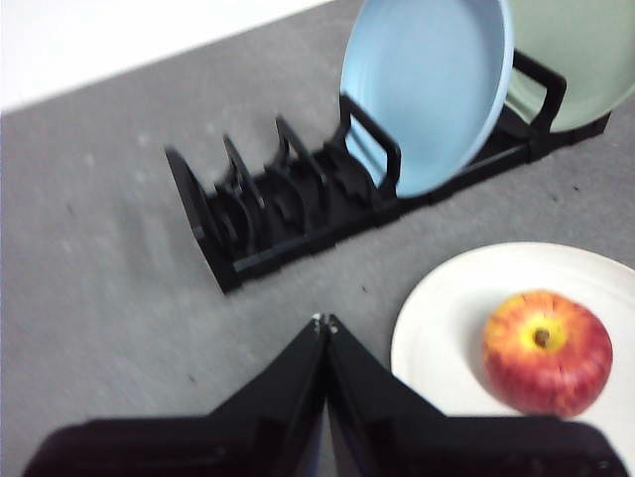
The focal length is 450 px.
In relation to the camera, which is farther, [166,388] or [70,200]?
[70,200]

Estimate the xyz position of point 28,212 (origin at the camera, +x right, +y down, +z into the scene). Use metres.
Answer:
(-0.311, -0.028, 0.474)

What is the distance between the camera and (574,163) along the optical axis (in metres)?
0.429

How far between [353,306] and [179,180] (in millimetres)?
174

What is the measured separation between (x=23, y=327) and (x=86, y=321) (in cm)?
5.5

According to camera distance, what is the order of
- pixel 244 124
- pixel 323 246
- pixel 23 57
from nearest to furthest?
pixel 323 246 < pixel 244 124 < pixel 23 57

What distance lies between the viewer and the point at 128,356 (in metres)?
0.348

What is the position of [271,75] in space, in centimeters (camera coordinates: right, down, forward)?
(-7.2, -22.1, 61.0)

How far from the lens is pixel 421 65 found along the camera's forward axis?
39.7cm

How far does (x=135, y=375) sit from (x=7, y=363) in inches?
4.35

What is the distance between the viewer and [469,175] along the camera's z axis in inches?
16.17

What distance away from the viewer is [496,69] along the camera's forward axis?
0.321 metres

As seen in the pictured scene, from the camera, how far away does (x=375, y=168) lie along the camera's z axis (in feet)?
1.391

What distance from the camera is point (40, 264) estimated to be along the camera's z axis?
42.1 centimetres

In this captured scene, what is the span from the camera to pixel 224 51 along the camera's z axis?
26.43 inches

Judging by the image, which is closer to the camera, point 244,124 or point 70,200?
point 70,200

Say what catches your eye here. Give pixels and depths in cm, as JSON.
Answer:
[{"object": "yellow plate", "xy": [446, 329], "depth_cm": 32.8}, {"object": "blue plate", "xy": [427, 89], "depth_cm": 39.0}]

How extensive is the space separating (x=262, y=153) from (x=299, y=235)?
0.155 meters
